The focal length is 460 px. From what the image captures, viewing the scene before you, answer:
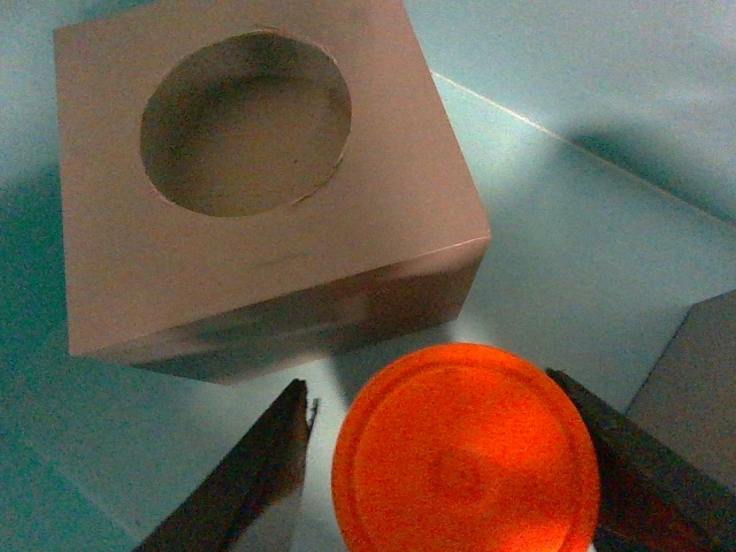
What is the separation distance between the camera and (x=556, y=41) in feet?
0.497

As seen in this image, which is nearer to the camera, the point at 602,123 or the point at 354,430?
the point at 354,430

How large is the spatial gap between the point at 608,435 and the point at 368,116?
76mm

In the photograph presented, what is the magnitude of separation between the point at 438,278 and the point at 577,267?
8.6cm

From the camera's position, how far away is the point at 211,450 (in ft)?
0.524

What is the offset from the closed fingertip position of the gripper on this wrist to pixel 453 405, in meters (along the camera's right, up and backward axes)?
(0.007, 0.001, 0.021)

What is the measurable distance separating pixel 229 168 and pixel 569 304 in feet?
0.411

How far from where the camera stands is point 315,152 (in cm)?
10.1

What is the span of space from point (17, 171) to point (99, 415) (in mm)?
88

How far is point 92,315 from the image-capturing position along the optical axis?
3.49 inches

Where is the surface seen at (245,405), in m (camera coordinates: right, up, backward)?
(-0.044, -0.044, -0.163)

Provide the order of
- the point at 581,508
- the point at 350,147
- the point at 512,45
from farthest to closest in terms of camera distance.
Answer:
the point at 512,45 → the point at 350,147 → the point at 581,508

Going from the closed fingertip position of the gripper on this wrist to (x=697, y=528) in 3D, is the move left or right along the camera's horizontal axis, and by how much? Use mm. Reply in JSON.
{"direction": "right", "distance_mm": 37}

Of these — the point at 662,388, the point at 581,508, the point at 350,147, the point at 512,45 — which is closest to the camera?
the point at 581,508

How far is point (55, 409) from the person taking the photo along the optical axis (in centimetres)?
16.9

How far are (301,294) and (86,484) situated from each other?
13.0 cm

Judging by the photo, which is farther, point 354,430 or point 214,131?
point 214,131

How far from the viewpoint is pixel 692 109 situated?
0.469 feet

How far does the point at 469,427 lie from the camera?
7.8 centimetres

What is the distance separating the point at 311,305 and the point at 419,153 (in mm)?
39

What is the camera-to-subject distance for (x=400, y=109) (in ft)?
0.317

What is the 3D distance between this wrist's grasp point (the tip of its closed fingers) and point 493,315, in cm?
7.5

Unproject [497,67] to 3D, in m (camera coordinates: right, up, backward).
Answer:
(0.050, 0.083, -0.176)

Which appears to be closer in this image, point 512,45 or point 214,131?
point 214,131

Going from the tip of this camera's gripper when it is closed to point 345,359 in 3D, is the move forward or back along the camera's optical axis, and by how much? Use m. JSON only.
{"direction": "forward", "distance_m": 0.063}

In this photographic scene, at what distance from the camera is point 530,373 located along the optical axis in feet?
0.262

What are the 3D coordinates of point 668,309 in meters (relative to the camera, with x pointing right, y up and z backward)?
(0.106, -0.010, -0.161)
